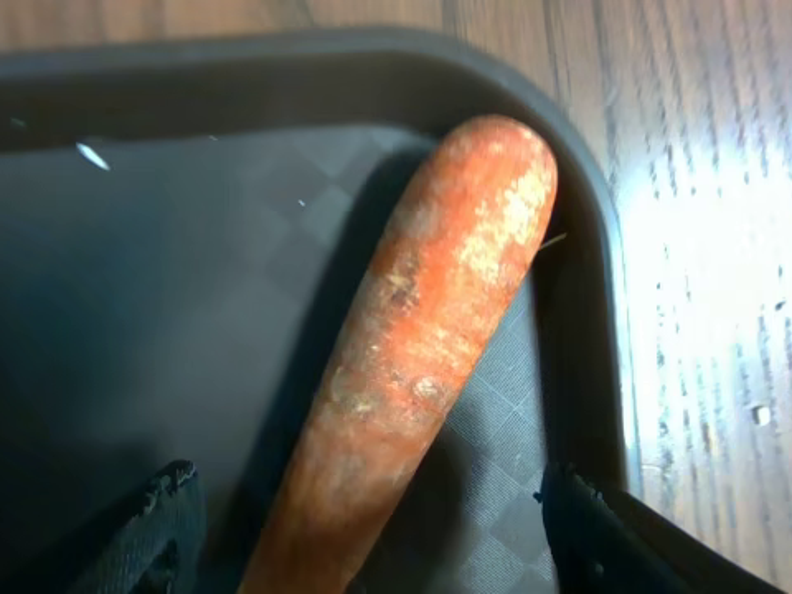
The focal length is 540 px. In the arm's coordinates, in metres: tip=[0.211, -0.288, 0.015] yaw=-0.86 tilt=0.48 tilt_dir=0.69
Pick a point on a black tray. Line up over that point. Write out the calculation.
Black tray: pixel (93, 311)
Going straight down, the gripper lands at: (364, 482)
Gap right in the picture ≈ -0.058 m
Gap up in the picture ≈ 0.030 m
Picture right, in the arm's axes = (cos(yaw), sin(yaw)) = (cos(-0.86), sin(-0.86)) = (0.652, -0.758)
Picture up, in the arm's axes = (-sin(yaw), cos(yaw)) = (0.758, 0.652)
Move = gap right * picture right + gap up * picture up = -0.058 * (0.652, -0.758) + 0.030 * (0.758, 0.652) = (-0.015, 0.064) m
New position = tip + move = (0.211, -0.288) + (-0.015, 0.064) = (0.196, -0.224) m
Length of the move = sqrt((-0.015)^2 + 0.064^2) = 0.066 m
Lined up before the move (within 0.02 m)? 0.066 >= 0.02, so no
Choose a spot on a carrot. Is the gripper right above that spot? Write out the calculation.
Carrot: pixel (471, 216)
Going straight down, the gripper lands at: (364, 482)
Gap right in the picture ≈ 0.018 m
Gap up in the picture ≈ 0.048 m
Picture right, in the arm's axes = (cos(yaw), sin(yaw)) = (cos(-0.86), sin(-0.86)) = (0.652, -0.758)
Picture up, in the arm's axes = (-sin(yaw), cos(yaw)) = (0.758, 0.652)
Move = gap right * picture right + gap up * picture up = 0.018 * (0.652, -0.758) + 0.048 * (0.758, 0.652) = (0.048, 0.018) m
New position = tip + move = (0.211, -0.288) + (0.048, 0.018) = (0.259, -0.270) m
Length of the move = sqrt(0.048^2 + 0.018^2) = 0.051 m
Lined up (within 0.02 m)? 0.051 >= 0.02, so no
